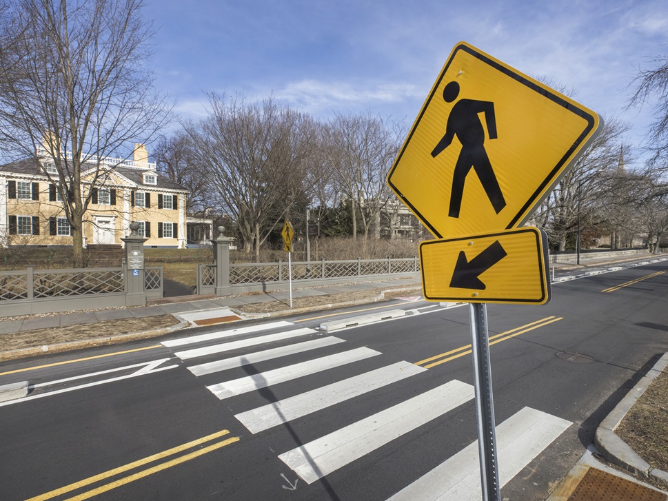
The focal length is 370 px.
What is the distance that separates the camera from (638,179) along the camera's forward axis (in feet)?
55.5

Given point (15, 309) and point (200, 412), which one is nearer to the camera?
point (200, 412)

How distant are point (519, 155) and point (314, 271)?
17190mm

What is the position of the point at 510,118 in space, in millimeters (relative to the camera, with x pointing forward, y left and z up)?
(1676, -787, 590)

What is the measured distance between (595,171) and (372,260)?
95.7ft

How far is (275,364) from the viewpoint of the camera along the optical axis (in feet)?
22.5

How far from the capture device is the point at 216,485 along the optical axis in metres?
3.52

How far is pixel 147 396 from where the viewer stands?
217 inches

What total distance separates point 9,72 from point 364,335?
1166 cm

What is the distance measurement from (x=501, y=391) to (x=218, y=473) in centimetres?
415

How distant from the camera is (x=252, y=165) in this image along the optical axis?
70.8ft

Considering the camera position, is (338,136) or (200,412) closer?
(200,412)

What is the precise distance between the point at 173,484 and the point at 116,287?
10927 mm

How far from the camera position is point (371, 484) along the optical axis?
3517 mm

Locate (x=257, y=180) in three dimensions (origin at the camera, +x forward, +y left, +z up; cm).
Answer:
(2207, 452, 411)

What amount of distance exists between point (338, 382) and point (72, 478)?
3.51 m

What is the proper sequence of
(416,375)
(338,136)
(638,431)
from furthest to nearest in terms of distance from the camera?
(338,136)
(416,375)
(638,431)

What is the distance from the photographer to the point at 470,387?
5693 millimetres

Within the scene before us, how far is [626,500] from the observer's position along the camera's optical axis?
3.21m

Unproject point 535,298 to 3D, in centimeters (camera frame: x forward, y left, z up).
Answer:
(150, -80, -19)

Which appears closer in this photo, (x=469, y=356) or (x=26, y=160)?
(x=469, y=356)

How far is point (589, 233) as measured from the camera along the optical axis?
183 feet

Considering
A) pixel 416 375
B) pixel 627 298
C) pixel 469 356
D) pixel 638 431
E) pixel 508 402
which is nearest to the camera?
pixel 638 431
